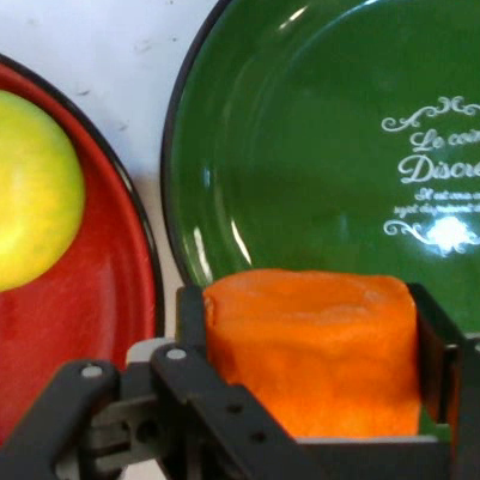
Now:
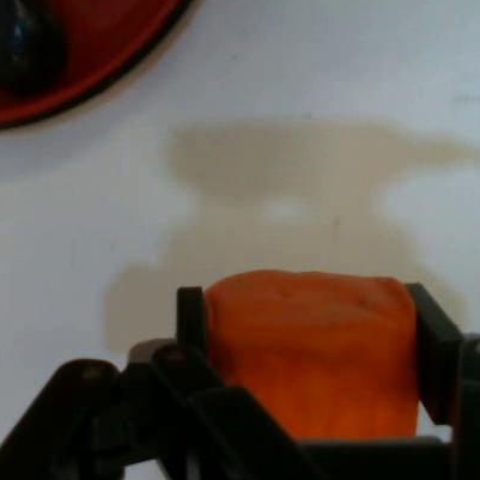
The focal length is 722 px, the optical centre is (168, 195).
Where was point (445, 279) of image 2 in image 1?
out of view
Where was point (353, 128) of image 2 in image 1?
out of view
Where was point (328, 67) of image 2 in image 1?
out of view
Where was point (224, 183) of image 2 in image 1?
out of view
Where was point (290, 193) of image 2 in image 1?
out of view
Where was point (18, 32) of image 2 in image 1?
out of view
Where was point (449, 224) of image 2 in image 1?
out of view
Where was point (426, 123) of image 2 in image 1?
out of view
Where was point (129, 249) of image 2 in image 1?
out of view
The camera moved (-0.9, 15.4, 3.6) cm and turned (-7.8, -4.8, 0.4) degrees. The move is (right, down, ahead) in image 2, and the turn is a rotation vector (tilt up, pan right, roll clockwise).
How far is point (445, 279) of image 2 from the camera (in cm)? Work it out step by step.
Match in image 1: out of view, so can't triangulate
Depth: about 28.5 cm
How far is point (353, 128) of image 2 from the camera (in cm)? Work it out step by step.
Match in image 1: out of view, so can't triangulate
Depth: about 29.0 cm
